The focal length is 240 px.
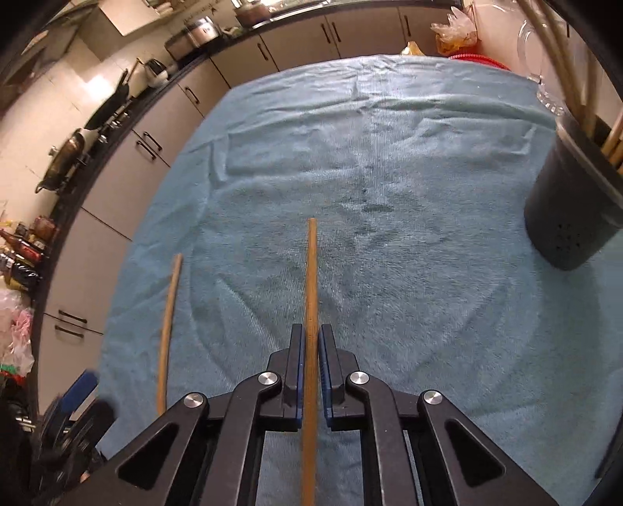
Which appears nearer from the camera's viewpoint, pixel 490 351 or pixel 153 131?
pixel 490 351

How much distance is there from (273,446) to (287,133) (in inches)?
11.55

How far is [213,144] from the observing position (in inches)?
11.37

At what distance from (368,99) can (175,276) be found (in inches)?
11.46

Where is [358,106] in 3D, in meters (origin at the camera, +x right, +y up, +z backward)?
(0.059, 0.187, -0.224)

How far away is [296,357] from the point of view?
9.2 centimetres

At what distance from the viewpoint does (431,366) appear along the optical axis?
0.12 metres

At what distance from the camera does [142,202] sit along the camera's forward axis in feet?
2.59

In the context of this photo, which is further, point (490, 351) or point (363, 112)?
point (363, 112)

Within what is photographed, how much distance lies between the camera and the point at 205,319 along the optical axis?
0.18 meters

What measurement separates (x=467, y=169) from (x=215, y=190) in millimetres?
249

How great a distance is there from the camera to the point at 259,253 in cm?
18.4

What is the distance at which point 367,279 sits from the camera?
0.15 metres

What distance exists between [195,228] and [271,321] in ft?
0.44

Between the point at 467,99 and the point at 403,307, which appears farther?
the point at 467,99

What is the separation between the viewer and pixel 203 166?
0.892 feet

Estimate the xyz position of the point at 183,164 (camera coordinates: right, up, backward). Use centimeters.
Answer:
(-18.5, 15.7, -29.9)

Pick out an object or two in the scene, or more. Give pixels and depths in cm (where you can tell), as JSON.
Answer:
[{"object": "dark holder", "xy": [568, 202]}, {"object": "blue towel", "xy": [389, 175], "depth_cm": 17.5}]
